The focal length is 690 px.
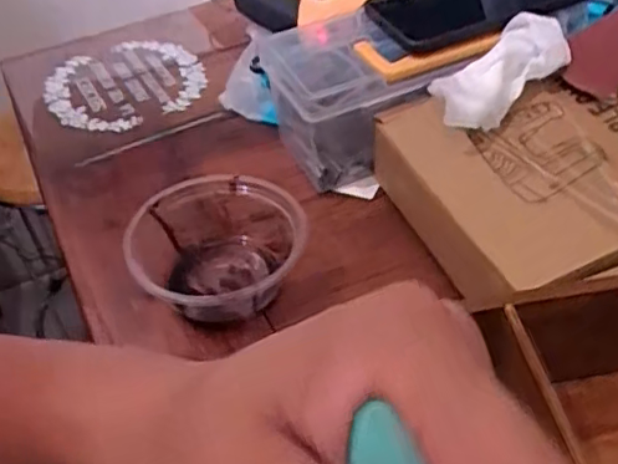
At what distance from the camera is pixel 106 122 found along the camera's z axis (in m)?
0.640

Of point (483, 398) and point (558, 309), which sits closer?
point (483, 398)

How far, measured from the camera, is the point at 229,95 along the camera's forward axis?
62.0cm

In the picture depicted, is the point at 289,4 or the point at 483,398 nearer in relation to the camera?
the point at 483,398

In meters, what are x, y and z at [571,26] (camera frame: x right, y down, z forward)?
(0.208, -0.162, 0.552)

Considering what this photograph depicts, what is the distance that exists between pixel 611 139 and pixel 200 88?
38.9cm

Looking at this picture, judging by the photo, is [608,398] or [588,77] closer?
[608,398]

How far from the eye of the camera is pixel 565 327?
1.182 feet

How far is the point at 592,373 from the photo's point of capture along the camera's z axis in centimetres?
39.9

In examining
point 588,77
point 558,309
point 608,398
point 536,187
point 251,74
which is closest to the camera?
point 558,309

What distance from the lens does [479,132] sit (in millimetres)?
472

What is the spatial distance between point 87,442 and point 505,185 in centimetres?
32.7

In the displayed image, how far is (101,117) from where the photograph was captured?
64.4 centimetres

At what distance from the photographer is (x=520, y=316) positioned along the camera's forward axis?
34.8cm

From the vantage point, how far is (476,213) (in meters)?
0.441

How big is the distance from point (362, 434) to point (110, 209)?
44.6 centimetres

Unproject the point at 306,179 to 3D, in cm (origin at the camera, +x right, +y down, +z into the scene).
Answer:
(-0.2, -4.3, 57.0)

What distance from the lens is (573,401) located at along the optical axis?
39.3 cm

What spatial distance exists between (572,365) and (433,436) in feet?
0.952

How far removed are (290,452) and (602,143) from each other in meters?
0.376

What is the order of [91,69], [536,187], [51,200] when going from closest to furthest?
[536,187]
[51,200]
[91,69]

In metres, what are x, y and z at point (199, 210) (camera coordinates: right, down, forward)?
(-0.077, -0.015, 0.489)
